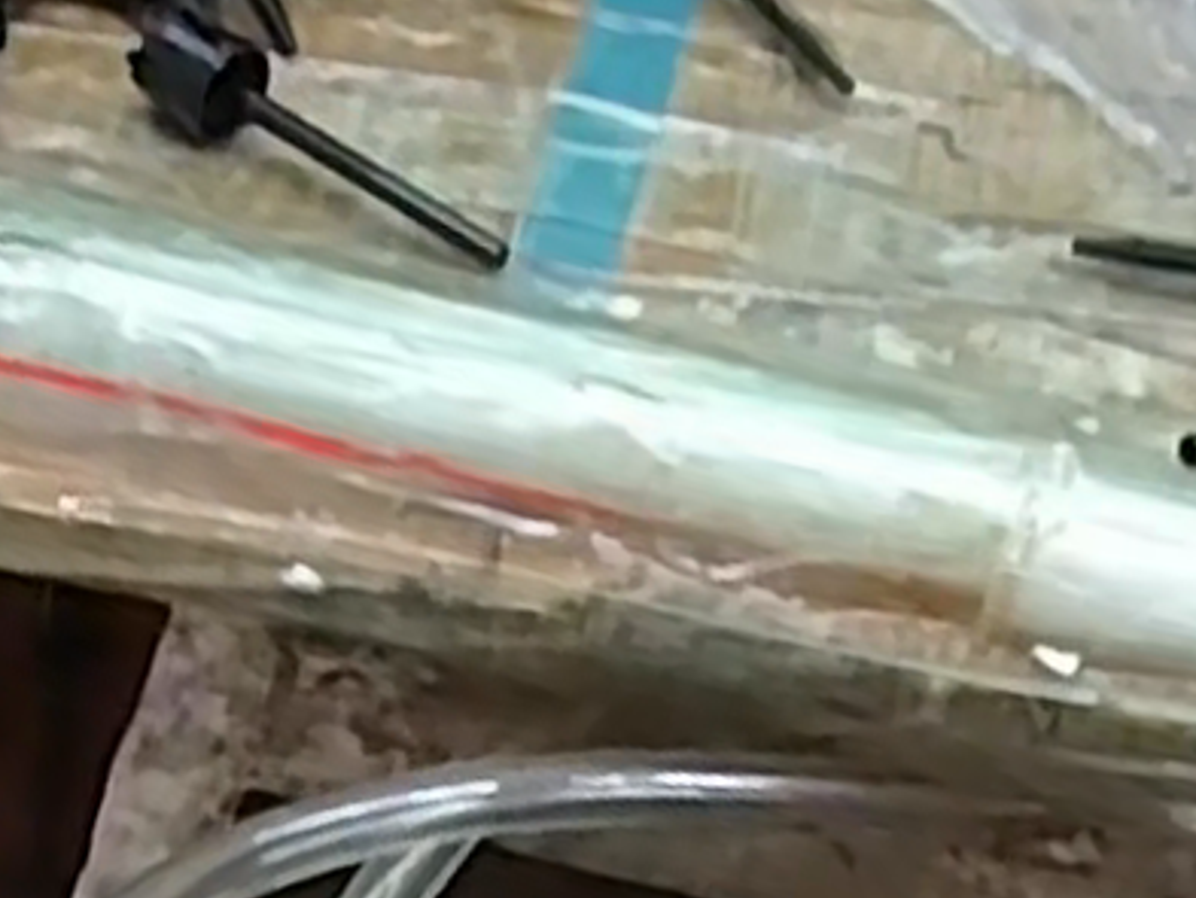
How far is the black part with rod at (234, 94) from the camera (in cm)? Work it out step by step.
Endpoints: (129, 52), (505, 242)
Real span ≈ 5.8 cm
Apparent span = √((505 − 129)² + (242 − 52)²) = 421 px
Focal length ≈ 2110 px
Depth = focal length × real span ÷ apparent span = 2110 × 5.8 ÷ 421 = 29.1 cm
